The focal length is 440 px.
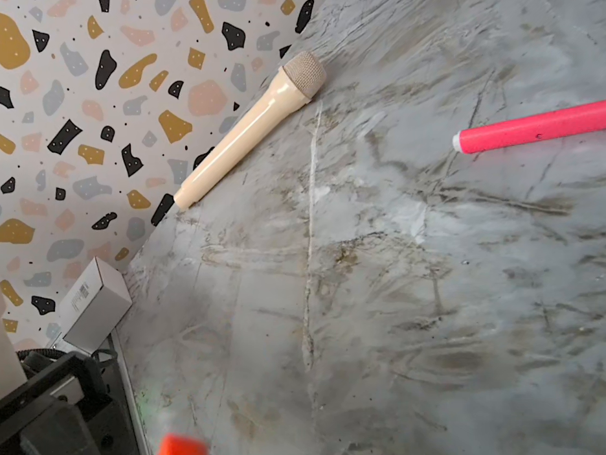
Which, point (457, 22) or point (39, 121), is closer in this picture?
point (457, 22)

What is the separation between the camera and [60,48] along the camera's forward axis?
0.541 metres

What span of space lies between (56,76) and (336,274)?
1.535 ft

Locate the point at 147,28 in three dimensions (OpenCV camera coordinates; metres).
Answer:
(-0.221, -0.264, 0.594)

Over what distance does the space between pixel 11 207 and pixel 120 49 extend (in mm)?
269

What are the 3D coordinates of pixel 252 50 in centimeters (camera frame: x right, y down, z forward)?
(-8.3, -25.1, 68.5)

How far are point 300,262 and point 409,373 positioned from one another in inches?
5.33

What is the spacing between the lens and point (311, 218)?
0.418m

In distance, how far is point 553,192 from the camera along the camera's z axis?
30.7 cm

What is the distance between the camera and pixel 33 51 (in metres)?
0.523

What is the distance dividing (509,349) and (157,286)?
1.270ft

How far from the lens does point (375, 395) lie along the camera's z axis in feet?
0.963

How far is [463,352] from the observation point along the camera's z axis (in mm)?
281

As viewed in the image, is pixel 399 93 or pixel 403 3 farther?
pixel 403 3

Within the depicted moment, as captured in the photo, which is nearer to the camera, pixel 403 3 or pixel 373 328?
pixel 373 328

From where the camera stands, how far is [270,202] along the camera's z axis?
0.473 m

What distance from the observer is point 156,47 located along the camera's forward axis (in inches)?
23.93

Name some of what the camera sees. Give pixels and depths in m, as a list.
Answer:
- white box (101, 302): 0.518 m
